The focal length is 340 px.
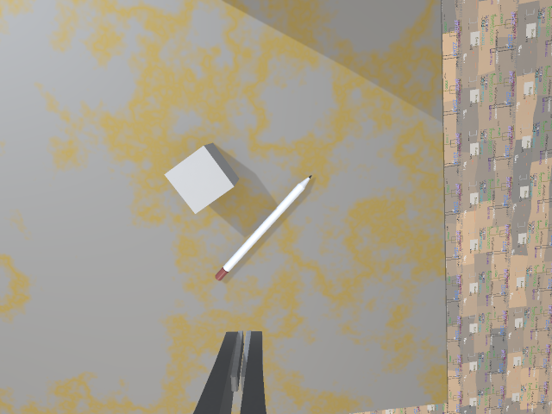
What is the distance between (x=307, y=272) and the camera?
0.326 metres

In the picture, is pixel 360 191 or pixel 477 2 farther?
pixel 477 2

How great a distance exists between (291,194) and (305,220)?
3.0cm

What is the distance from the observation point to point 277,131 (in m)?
0.294

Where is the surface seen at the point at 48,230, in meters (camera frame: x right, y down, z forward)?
(-0.214, 0.022, 0.316)

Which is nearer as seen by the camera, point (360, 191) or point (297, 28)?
point (297, 28)

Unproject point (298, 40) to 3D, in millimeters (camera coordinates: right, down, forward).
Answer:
(19, -137, 277)

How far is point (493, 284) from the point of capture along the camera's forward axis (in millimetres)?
1169

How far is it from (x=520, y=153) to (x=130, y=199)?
46.86 inches

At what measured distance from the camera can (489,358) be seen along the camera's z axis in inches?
48.84

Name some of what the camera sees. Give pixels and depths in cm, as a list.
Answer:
- pen (262,228): 30.8 cm
- cube (203,177): 26.4 cm

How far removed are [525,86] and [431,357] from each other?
1.031 m

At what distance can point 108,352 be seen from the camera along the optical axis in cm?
34.8

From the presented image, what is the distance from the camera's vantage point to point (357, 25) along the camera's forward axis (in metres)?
0.274

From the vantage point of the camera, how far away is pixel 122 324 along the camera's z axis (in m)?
0.340

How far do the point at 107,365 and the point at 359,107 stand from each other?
35.9 cm

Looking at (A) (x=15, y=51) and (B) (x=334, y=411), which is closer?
(A) (x=15, y=51)

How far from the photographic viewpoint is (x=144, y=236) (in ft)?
1.042
